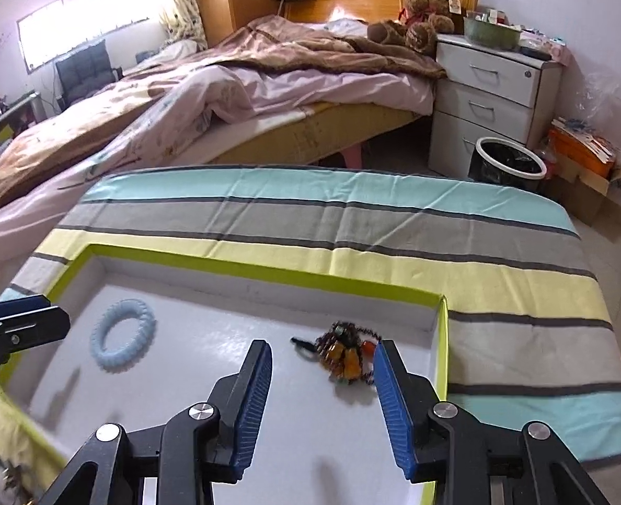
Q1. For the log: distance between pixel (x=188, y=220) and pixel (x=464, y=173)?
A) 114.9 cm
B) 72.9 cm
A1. A

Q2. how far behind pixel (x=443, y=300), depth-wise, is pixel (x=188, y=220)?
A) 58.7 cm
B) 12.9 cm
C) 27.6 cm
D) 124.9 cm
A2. B

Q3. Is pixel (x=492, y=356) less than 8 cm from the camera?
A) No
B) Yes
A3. A

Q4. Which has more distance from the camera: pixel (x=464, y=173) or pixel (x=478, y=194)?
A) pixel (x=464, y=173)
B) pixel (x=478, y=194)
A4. A

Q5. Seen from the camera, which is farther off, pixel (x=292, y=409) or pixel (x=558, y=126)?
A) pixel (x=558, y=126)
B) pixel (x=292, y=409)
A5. A

